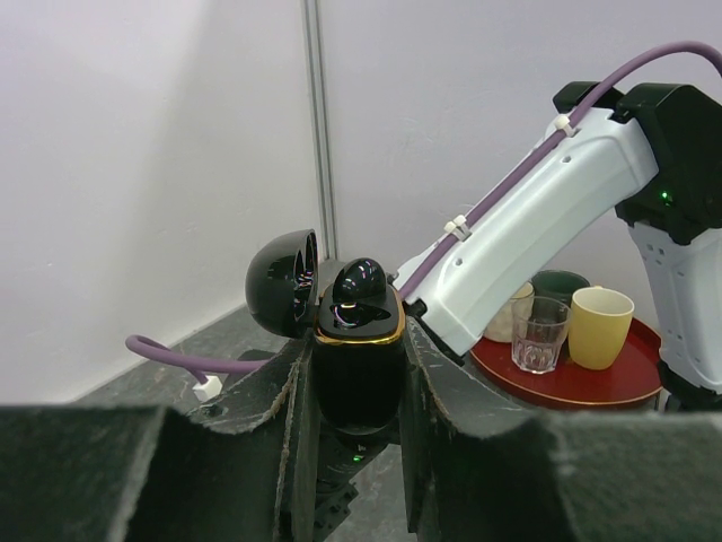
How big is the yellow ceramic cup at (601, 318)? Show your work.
True size ~ 12.1 cm
Edge pixels: (596, 370), (604, 288)
Size in the image = sqrt((604 - 596)**2 + (370 - 288)**2) = 82 px
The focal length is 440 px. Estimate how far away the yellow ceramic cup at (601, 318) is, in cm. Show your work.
Distance = focal length * true size / size in the image = 440 * 12.1 / 82 = 64.9 cm
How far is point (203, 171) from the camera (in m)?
0.782
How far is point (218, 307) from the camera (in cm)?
86.7
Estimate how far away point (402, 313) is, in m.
0.125
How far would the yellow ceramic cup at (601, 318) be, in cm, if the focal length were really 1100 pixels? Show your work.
Distance = focal length * true size / size in the image = 1100 * 12.1 / 82 = 162.3 cm
